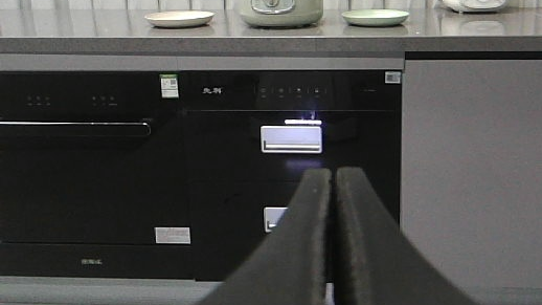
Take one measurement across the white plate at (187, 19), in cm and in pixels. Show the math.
Real span ≈ 17.8 cm
Edge pixels: (147, 19), (210, 19)
Span in the image = 210 - 147 = 63 px
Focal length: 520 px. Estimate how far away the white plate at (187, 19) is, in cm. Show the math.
Distance = focal length × real span / span in the image = 520 × 17.8 / 63 = 146.9 cm
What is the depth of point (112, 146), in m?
1.420
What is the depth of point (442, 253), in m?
1.461
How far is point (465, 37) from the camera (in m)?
1.294
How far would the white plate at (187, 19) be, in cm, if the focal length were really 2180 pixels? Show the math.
Distance = focal length × real span / span in the image = 2180 × 17.8 / 63 = 615.9 cm
